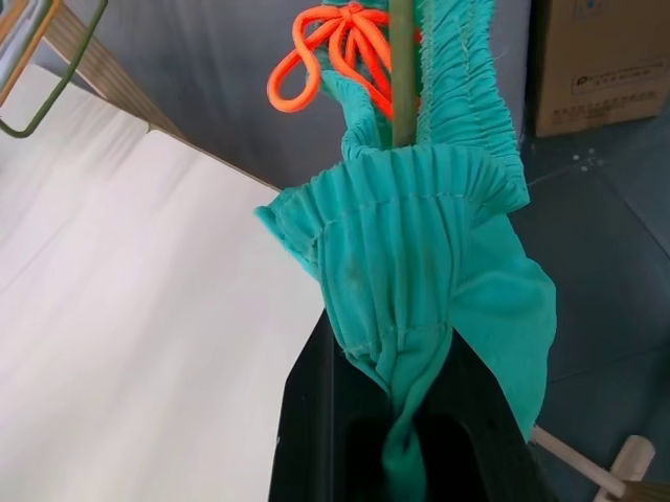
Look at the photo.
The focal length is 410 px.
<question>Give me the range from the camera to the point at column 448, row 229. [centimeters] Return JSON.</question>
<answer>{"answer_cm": 6.9}</answer>
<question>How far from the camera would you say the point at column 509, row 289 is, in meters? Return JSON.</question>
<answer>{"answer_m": 0.108}</answer>
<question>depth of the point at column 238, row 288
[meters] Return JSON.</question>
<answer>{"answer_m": 0.313}</answer>
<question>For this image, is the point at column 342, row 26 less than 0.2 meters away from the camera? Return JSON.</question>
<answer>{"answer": true}</answer>
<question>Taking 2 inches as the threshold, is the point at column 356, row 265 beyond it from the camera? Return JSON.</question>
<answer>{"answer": true}</answer>
